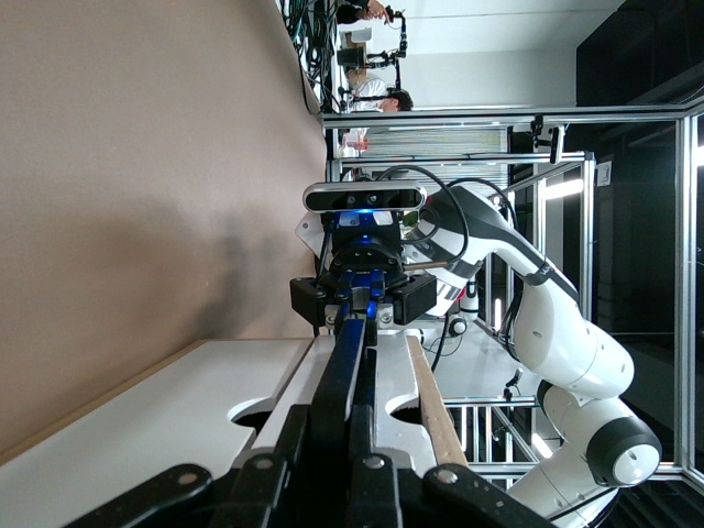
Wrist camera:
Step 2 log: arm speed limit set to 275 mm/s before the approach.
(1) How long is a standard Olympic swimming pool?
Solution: A standard Olympic pool is 50 metres long.
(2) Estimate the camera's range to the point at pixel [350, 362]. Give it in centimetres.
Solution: 17.4
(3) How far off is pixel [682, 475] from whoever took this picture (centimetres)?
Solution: 136.1
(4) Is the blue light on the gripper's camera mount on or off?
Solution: On
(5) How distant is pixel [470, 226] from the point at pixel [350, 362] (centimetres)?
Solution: 42.4
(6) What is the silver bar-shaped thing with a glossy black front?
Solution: It's a camera module, mounted on the other gripper.
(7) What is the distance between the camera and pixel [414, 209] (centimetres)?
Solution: 38.0
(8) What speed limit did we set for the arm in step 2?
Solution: 275 mm/s
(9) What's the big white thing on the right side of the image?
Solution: It's a jointed white robot arm with dark grey joint caps.
